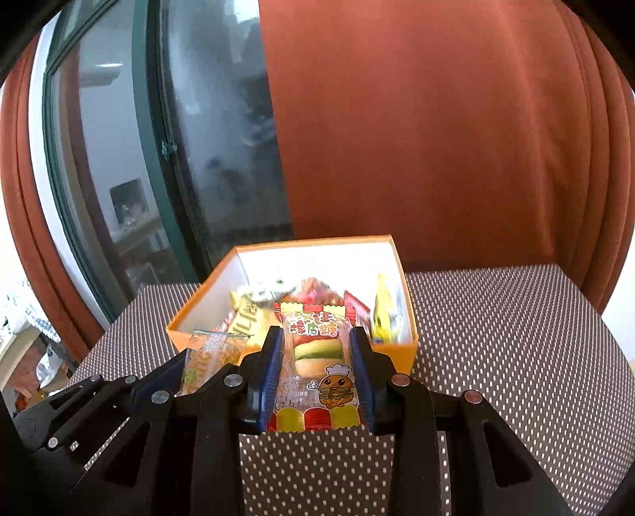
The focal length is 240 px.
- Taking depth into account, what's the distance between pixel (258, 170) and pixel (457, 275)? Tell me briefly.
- Roughly 54.9 cm in a straight line.
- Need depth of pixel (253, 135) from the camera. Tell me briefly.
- Roughly 54.6 cm from the viewpoint.
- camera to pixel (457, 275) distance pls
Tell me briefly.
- About 45.7 cm from the camera.
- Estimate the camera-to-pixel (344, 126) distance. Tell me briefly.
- The depth is 34.6 cm.
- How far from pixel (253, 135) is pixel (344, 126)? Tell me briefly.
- Somewhere around 31.1 cm.
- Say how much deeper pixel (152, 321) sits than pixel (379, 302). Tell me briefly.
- It's 16.0 cm farther away.
